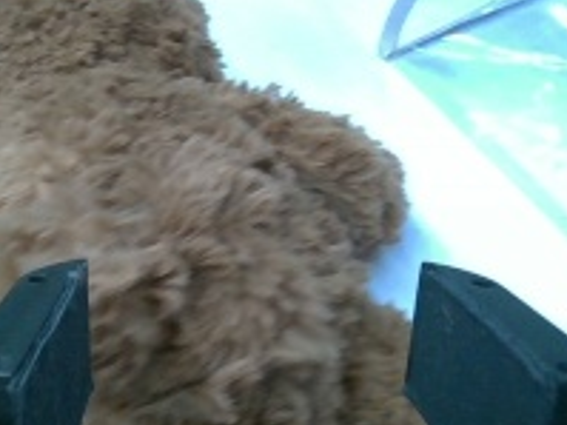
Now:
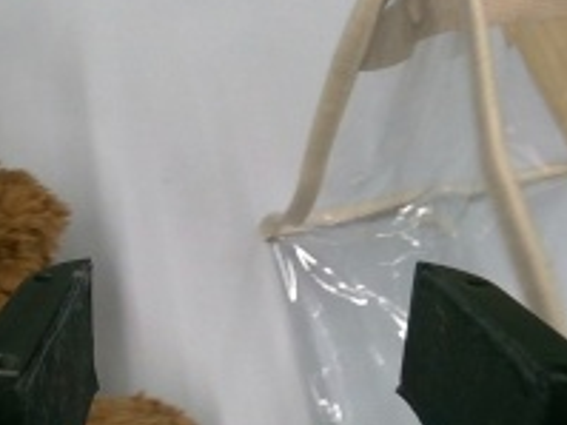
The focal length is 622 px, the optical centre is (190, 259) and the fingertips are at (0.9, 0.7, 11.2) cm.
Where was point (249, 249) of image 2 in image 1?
[372, 65]
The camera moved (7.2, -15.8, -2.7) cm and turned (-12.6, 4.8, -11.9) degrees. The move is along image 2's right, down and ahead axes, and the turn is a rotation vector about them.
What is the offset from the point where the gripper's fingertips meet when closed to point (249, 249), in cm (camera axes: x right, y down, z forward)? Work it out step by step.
Same point in image 1: (372, 65)
Lens distortion: small
Corrected for the turn = (372, 65) rotated by (12.6, -4.8, 11.9) degrees = (384, -50)
Parallax in y = -50 - 249 = -299 px
Pixels from centre = -50 - 259 = -309 px
Depth = (focal length * move down - pixels from centre * move ahead) / parallax = (622 * (-15.8) - (-309) * (-2.7)) / (-299) = (-9827.6 - 834.3) / (-299) = -10661.9 / (-299) = 35.7 cm
Right of the camera = (x - centre x) * depth / focal length = (249 - 190) * 35.7 / 622 = 3.4 cm
Down from the camera = (y - centre y) * depth / focal length = (249 - 259) * 35.7 / 622 = -0.6 cm
Offset = (right, down, depth) - fingertips = (3.4, -0.6, 35.7) - (0.9, 0.7, 11.2) = (2.5, -1.3, 24.5) cm
Would the fingertips close on that exact spot? no
